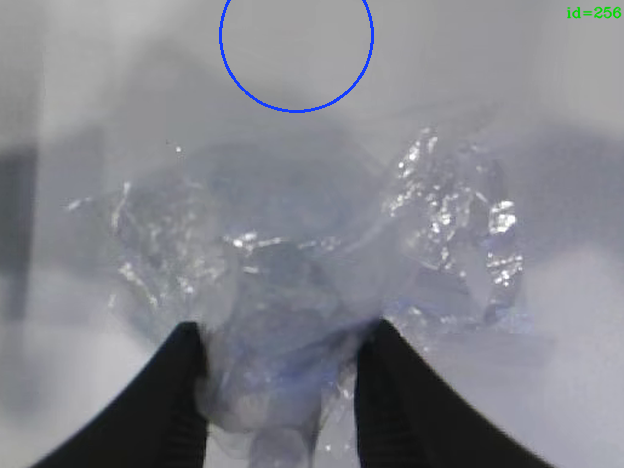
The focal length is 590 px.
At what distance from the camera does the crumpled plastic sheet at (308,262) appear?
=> 12.9 cm
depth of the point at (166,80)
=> 12.5 cm
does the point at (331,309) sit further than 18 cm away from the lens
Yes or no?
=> no
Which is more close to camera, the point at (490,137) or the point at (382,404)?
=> the point at (382,404)
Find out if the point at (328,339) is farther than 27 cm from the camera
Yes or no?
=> no
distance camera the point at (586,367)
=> 14.9 cm
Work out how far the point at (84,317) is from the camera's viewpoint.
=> 13.6 cm
